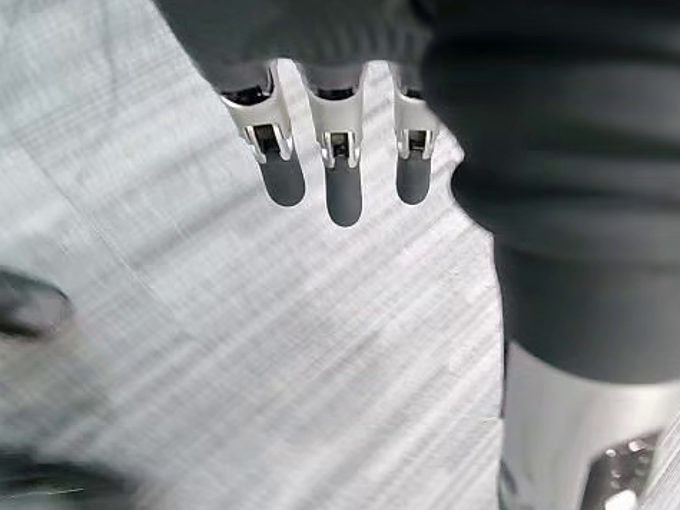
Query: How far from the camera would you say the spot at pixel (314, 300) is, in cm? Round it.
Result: around 59 cm
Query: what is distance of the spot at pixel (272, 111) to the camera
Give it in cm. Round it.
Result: around 13 cm
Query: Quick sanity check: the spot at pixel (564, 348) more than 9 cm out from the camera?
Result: no
